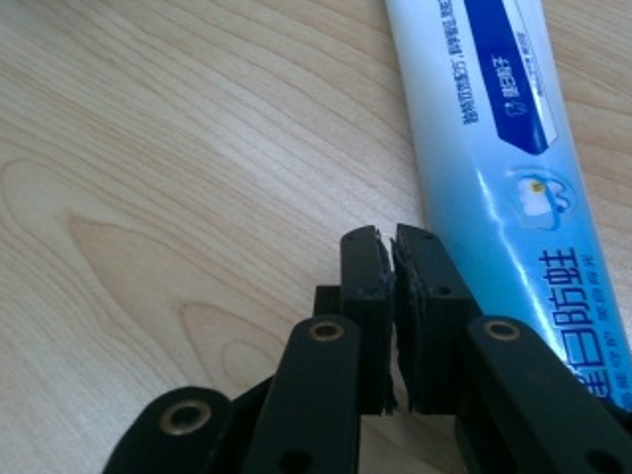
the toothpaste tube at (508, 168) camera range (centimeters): 9.7
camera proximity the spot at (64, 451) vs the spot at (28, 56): spot at (64, 451)
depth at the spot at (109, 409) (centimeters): 13.4
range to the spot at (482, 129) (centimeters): 10.3
